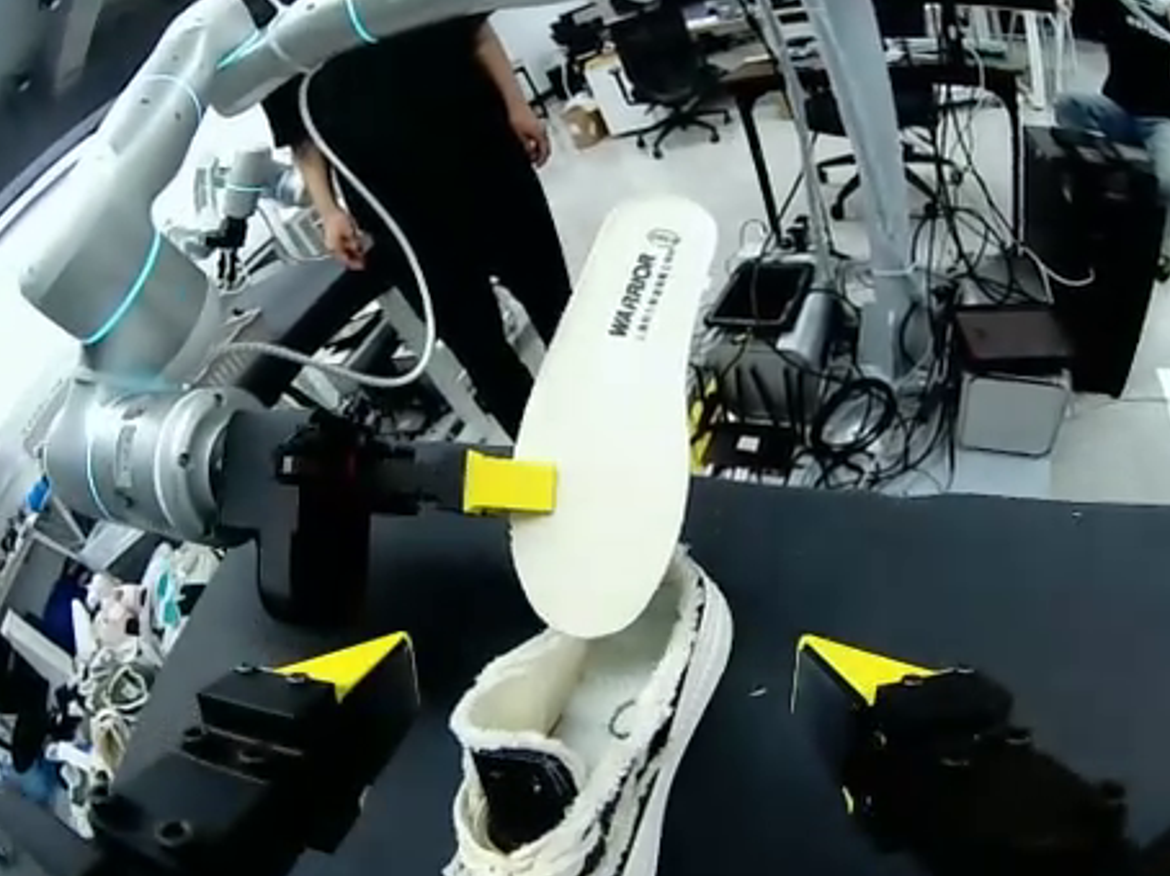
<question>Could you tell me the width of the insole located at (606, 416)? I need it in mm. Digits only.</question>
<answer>74</answer>
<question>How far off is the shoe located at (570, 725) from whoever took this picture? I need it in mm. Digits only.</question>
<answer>277</answer>
